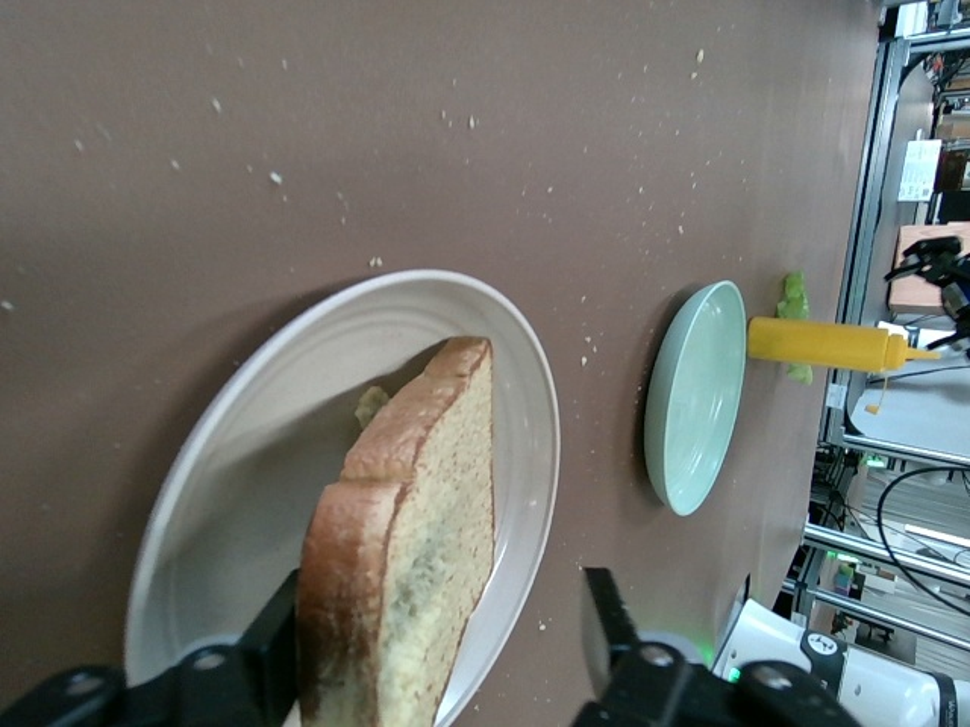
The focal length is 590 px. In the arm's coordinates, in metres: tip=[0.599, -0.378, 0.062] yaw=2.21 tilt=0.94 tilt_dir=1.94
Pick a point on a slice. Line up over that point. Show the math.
Slice: at (399, 546)
Spot straight below the gripper: (427, 578)
Gap right in the picture ≈ -0.017 m
Gap up in the picture ≈ 0.024 m
Picture right, in the arm's axes = (cos(yaw), sin(yaw)) = (cos(2.21), sin(2.21)) = (-0.597, 0.803)
Picture up, in the arm's axes = (-sin(yaw), cos(yaw)) = (-0.803, -0.597)
Move = gap right × picture right + gap up × picture up = -0.017 × (-0.597, 0.803) + 0.024 × (-0.803, -0.597) = (-0.009, -0.028) m
New position = tip + move = (0.599, -0.378) + (-0.009, -0.028) = (0.590, -0.406) m
Distance to move = √((-0.009)² + (-0.028)²) = 0.029 m
Already lined up (within 0.02 m)? 0.029 ≥ 0.02, so no
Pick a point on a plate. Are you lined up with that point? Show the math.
Plate: at (270, 439)
Spot straight below the gripper: (427, 578)
Gap right in the picture ≈ -0.011 m
Gap up in the picture ≈ 0.033 m
Picture right, in the arm's axes = (cos(yaw), sin(yaw)) = (cos(2.21), sin(2.21)) = (-0.597, 0.803)
Picture up, in the arm's axes = (-sin(yaw), cos(yaw)) = (-0.803, -0.597)
Move = gap right × picture right + gap up × picture up = -0.011 × (-0.597, 0.803) + 0.033 × (-0.803, -0.597) = (-0.020, -0.029) m
New position = tip + move = (0.599, -0.378) + (-0.020, -0.029) = (0.579, -0.407) m
Distance to move = √((-0.020)² + (-0.029)²) = 0.035 m
Lined up (within 0.02 m)? 0.035 ≥ 0.02, so no
